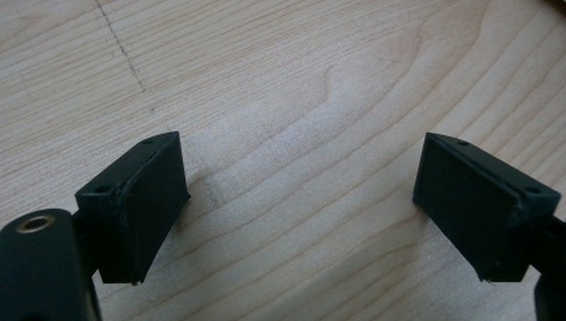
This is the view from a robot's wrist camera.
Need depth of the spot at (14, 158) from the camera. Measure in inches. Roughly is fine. 4 inches
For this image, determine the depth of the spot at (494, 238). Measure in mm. 63 millimetres
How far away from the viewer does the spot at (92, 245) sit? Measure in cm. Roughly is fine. 6 centimetres
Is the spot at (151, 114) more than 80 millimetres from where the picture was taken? Yes
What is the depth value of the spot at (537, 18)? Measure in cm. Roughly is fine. 14 centimetres
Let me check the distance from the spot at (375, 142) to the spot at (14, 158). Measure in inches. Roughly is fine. 5 inches
